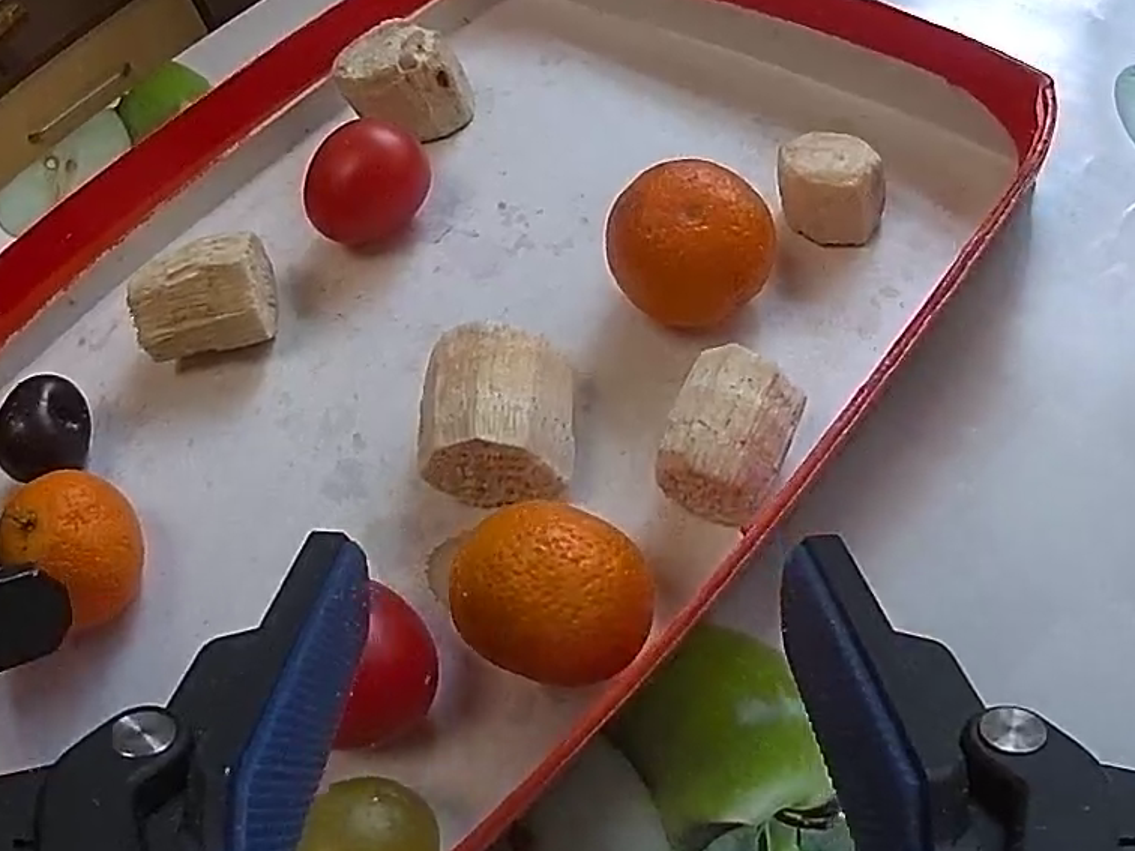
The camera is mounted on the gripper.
[request] Right or left: which direction should I push the round red tomato @ 365,185 to close its gap with the photo's centre line?
[reply] Right
[request] Is the strip of image to the left of the round red tomato @ 365,185 wider than the strip to its right?
[reply] No
